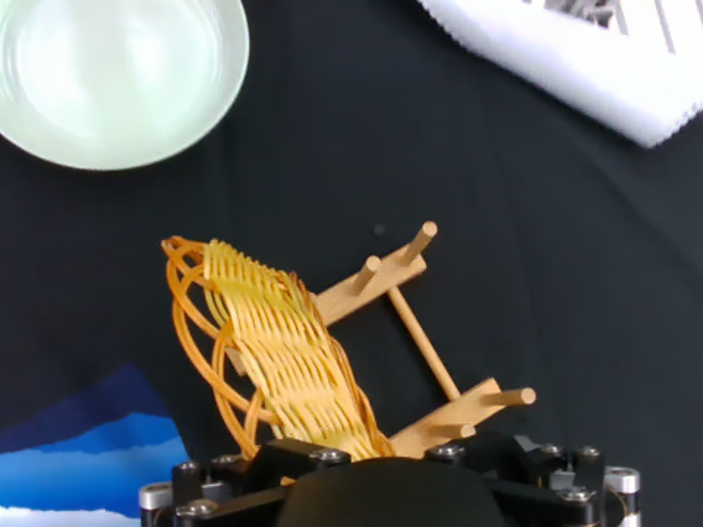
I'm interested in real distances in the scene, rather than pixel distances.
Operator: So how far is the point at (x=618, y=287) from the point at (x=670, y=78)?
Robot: Approx. 16.8 cm
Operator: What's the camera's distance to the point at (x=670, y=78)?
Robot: Approx. 50.6 cm
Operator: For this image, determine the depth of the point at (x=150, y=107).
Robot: Approx. 49.9 cm
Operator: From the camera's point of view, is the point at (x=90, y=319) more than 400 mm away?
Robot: Yep
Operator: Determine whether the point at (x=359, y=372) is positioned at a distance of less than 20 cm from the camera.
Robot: Nope
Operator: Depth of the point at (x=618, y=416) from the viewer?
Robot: Approx. 49.0 cm
